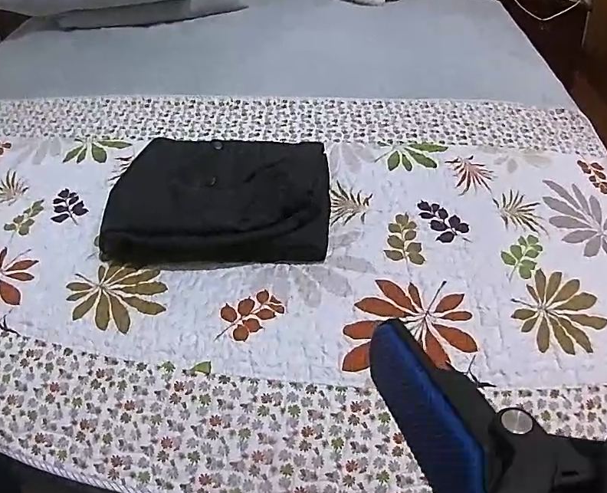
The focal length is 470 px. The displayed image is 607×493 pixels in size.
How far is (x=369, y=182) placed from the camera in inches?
30.47

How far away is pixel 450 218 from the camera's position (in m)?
0.706

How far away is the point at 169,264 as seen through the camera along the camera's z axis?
0.644 m

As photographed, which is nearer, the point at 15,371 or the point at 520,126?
the point at 15,371

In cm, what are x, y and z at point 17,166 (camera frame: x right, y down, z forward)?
(-55.5, -14.9, 79.0)

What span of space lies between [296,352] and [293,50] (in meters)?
0.834

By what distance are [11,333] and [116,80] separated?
72.9 cm

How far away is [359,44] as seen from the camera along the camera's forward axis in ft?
3.738

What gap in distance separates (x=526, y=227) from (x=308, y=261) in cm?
35.4

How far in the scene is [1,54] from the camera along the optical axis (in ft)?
3.795

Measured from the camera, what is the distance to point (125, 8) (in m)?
1.213

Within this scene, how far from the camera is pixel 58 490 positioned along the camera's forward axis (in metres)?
0.464

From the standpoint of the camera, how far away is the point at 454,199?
73.7 centimetres

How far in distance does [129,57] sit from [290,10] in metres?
0.515

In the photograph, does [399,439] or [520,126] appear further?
[520,126]

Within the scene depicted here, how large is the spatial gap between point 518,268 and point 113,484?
581 mm

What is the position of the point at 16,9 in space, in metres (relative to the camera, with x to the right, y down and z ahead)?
(-0.885, -0.754, 1.155)

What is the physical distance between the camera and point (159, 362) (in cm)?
53.9

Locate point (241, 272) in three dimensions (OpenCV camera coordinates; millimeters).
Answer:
(-84, 36, 639)

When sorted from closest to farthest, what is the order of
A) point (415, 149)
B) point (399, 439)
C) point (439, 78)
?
1. point (399, 439)
2. point (415, 149)
3. point (439, 78)

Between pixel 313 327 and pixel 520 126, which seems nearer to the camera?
pixel 313 327

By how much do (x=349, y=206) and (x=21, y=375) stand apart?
20.92 inches

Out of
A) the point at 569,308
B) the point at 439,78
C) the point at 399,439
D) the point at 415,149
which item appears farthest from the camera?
the point at 439,78
